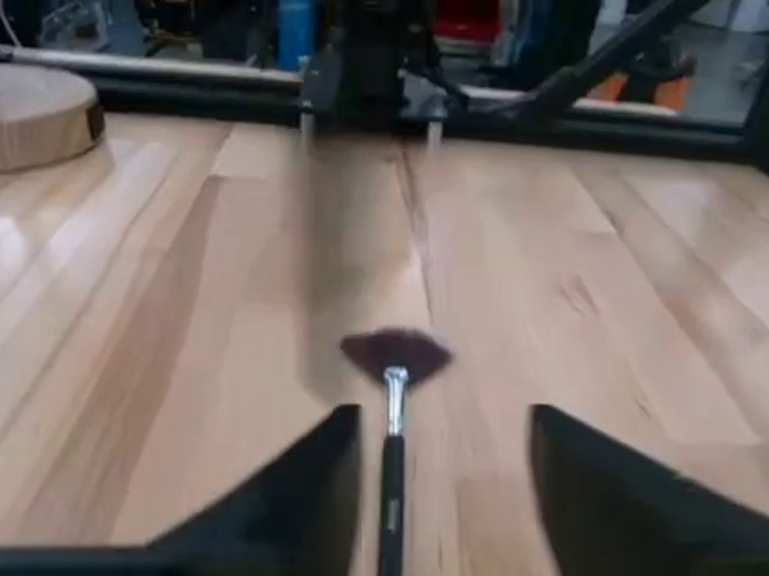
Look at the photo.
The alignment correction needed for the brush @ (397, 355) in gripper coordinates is 1.0 cm to the left and 4.4 cm down.
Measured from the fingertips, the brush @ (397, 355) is 15.4 cm away.
